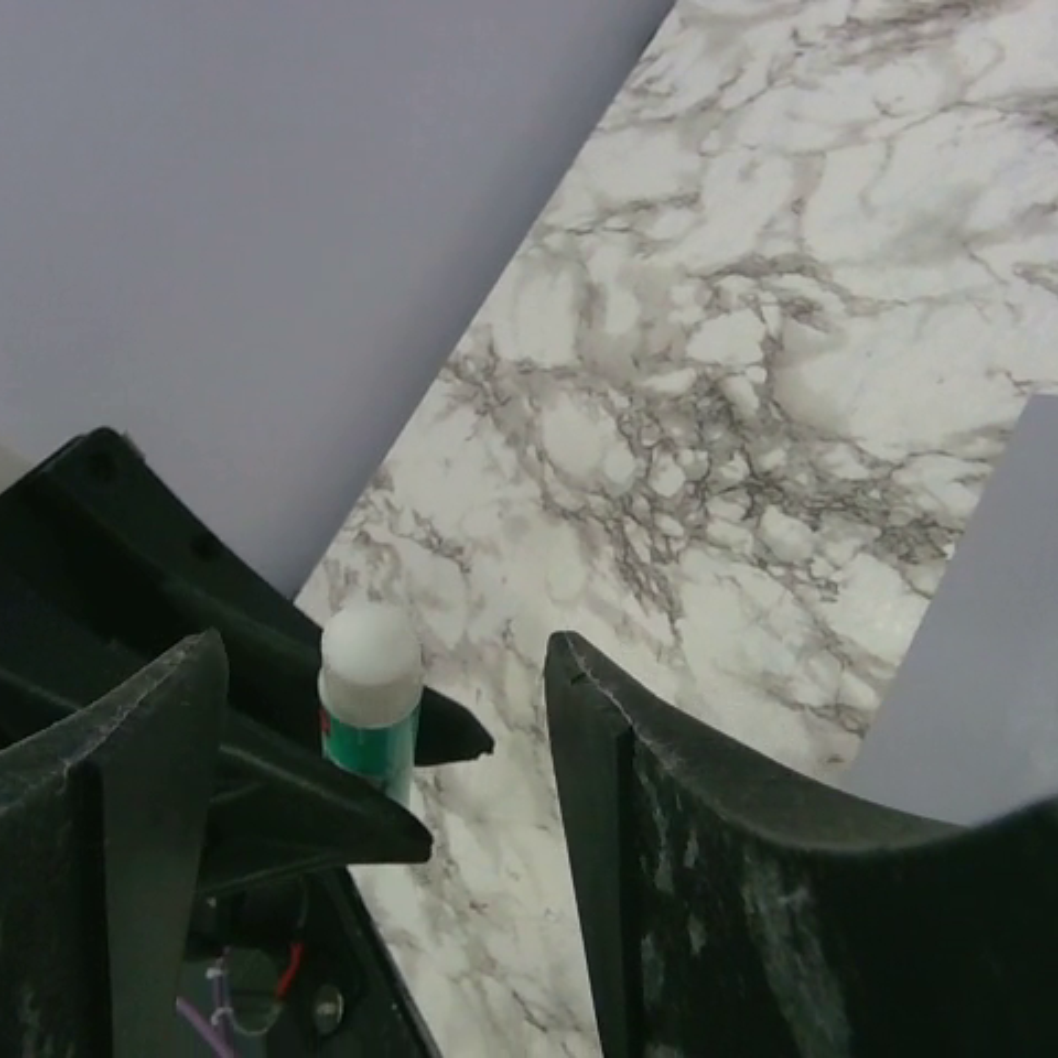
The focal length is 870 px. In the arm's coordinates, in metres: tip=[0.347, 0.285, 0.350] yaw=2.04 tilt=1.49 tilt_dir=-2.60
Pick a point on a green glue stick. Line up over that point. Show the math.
Green glue stick: pixel (373, 666)
Where the gripper would land: (402, 657)
Gap right in the picture ≈ -0.006 m
Gap up in the picture ≈ 0.000 m
Picture right, in the arm's axes = (cos(yaw), sin(yaw)) = (cos(2.04), sin(2.04)) = (-0.452, 0.892)
Picture up, in the arm's axes = (-sin(yaw), cos(yaw)) = (-0.892, -0.452)
Move = gap right × picture right + gap up × picture up = -0.006 × (-0.452, 0.892) + 0.000 × (-0.892, -0.452) = (0.003, -0.005) m
Goal = tip + move = (0.347, 0.285) + (0.003, -0.005) = (0.350, 0.280) m
Length of the move = √(0.003² + (-0.005)²) = 0.006 m
Lined up before moving (within 0.02 m)? 0.006 < 0.02, so yes
